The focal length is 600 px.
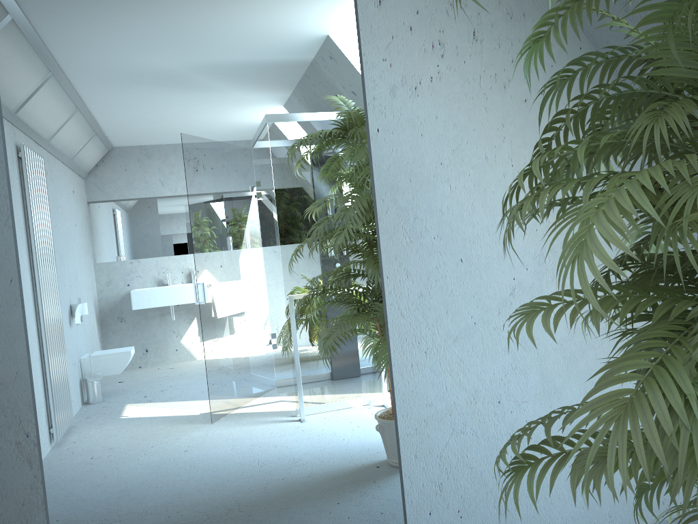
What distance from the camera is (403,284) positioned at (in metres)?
2.04

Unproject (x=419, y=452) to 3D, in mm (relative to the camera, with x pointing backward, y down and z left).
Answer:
(-2059, 647, -240)

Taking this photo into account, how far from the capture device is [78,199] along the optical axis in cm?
180

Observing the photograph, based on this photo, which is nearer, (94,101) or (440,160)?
(94,101)

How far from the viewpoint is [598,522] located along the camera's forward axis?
2244 millimetres

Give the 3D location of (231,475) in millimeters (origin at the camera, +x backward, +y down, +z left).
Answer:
(-1913, 674, 372)

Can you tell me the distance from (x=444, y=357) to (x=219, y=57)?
1233 mm

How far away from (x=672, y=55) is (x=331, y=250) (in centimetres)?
116

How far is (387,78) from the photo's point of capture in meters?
2.02

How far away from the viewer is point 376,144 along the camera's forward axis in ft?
6.61

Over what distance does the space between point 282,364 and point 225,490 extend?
428 millimetres

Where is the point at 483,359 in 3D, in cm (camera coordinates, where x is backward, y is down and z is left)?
(-212, 34, -47)

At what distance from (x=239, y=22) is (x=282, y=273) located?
0.80 meters

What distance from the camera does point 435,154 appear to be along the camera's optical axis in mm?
2070

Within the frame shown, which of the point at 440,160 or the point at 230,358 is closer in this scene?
the point at 230,358

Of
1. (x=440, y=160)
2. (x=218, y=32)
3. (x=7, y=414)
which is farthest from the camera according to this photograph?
(x=440, y=160)

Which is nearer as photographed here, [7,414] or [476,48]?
[7,414]

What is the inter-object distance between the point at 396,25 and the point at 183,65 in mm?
716

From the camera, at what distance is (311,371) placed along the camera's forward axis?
6.49ft

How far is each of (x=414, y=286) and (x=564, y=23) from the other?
978 mm

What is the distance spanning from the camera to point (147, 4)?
72.5 inches

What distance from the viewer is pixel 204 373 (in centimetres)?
189

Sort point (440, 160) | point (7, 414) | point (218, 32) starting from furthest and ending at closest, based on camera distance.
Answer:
point (440, 160), point (218, 32), point (7, 414)
